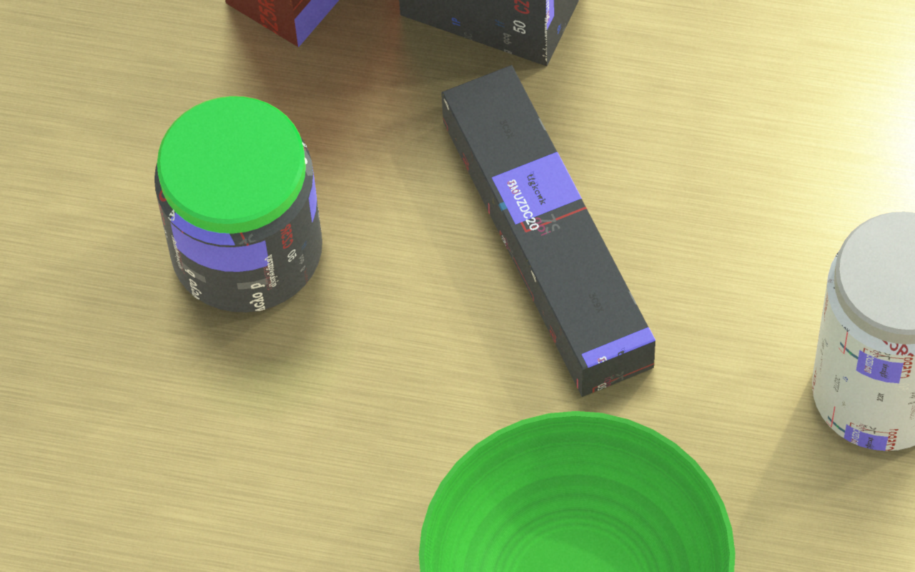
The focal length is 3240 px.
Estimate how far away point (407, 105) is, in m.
1.938
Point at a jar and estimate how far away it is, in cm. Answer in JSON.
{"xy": [238, 204], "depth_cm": 178.7}
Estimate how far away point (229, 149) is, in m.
1.803
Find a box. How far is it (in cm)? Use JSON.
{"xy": [548, 231], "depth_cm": 185.4}
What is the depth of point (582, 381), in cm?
182.6
